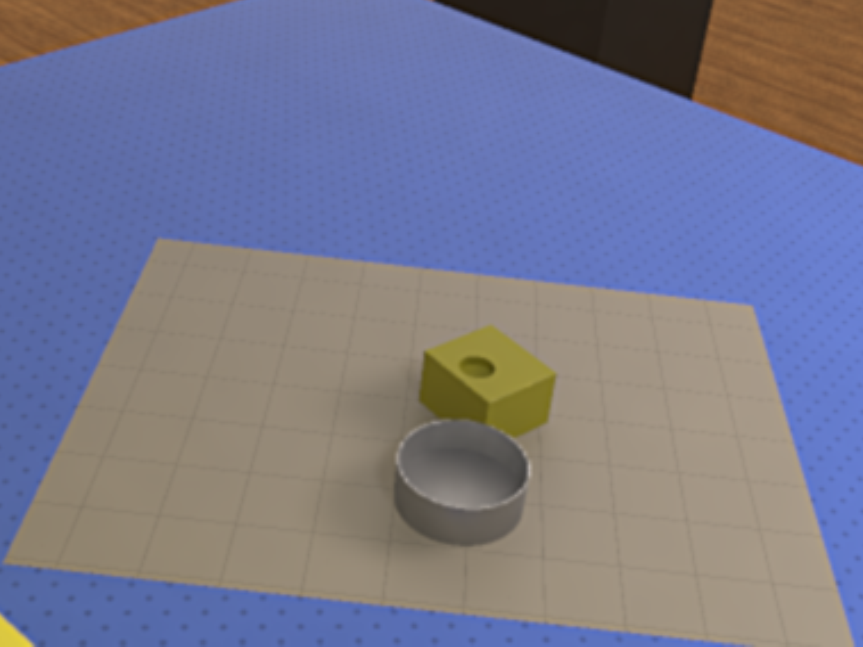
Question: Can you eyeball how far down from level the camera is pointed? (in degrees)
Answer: 34

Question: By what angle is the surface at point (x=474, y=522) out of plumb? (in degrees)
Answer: 1

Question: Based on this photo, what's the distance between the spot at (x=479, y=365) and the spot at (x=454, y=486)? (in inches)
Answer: 3.9

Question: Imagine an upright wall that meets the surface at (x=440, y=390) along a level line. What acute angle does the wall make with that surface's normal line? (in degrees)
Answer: 90

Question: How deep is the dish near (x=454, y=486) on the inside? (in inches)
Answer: 0.9

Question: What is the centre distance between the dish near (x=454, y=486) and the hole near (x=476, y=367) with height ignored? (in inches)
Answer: 3.3

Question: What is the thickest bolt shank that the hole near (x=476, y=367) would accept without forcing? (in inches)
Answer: 1.0

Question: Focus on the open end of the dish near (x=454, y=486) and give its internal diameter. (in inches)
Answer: 3.2

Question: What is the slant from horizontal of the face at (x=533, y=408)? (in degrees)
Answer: 90

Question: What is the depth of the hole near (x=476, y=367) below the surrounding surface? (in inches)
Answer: 0.3

